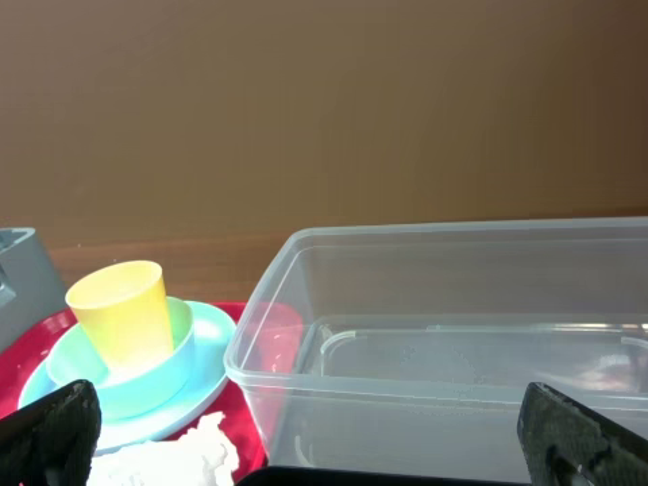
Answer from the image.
Estimate the true distance between the surface at 421,191 and the surface at 336,172.
a. 7 cm
b. 18 cm
c. 12 cm
d. 5 cm
-> c. 12 cm
Note to self: check how much farther the surface at 7,209 is from the camera than the surface at 421,191.
a. 9 cm
b. 5 cm
c. 18 cm
-> a. 9 cm
Range to the surface at 323,158?
a. 59 cm
b. 102 cm
-> a. 59 cm
What's the camera depth reading for the surface at 212,137?
a. 59 cm
b. 114 cm
-> a. 59 cm
